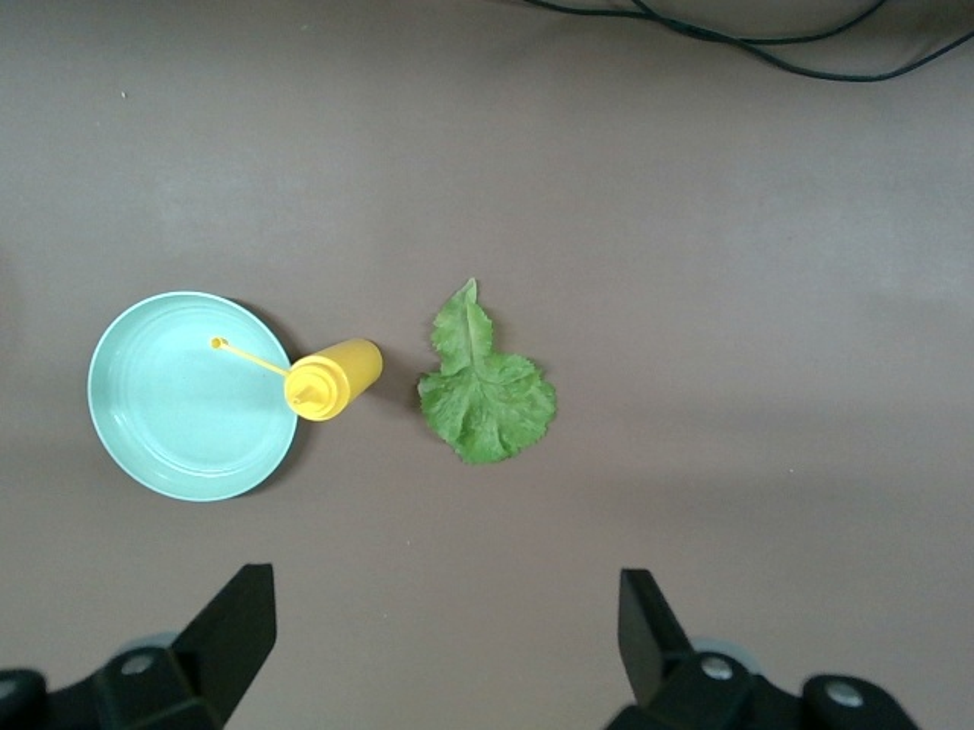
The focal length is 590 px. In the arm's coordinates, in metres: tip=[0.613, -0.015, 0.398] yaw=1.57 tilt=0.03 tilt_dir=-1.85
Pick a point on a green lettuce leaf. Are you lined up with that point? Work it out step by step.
Green lettuce leaf: at (486, 390)
Going straight down, the gripper lands at: (487, 386)
Gap right in the image: about -0.001 m
Gap up in the image: about -0.003 m
Image right, in the arm's axes = (cos(yaw), sin(yaw)) = (cos(1.57), sin(1.57)) = (0.001, 1.000)
Image up, in the arm's axes = (-sin(yaw), cos(yaw)) = (-1.000, 0.001)
Move = gap right * image right + gap up * image up = -0.001 * (0.001, 1.000) + (-0.003) * (-1.000, 0.001) = (0.003, -0.001) m
Goal = tip + move = (0.613, -0.015) + (0.003, -0.001) = (0.616, -0.016) m
Length of the move = sqrt(0.003^2 + (-0.001)^2) = 0.003 m
Lined up (within 0.02 m)? 0.003 < 0.02, so yes
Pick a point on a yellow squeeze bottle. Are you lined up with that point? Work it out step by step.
Yellow squeeze bottle: at (332, 380)
Going straight down, the gripper lands at: (487, 386)
Gap right in the image: about -0.104 m
Gap up in the image: about 0.025 m
Image right, in the arm's axes = (cos(yaw), sin(yaw)) = (cos(1.57), sin(1.57)) = (0.001, 1.000)
Image up, in the arm's axes = (-sin(yaw), cos(yaw)) = (-1.000, 0.001)
Move = gap right * image right + gap up * image up = -0.104 * (0.001, 1.000) + 0.025 * (-1.000, 0.001) = (-0.025, -0.104) m
Goal = tip + move = (0.613, -0.015) + (-0.025, -0.104) = (0.588, -0.119) m
Length of the move = sqrt((-0.025)^2 + (-0.104)^2) = 0.107 m
Lined up (within 0.02 m)? 0.107 >= 0.02, so no
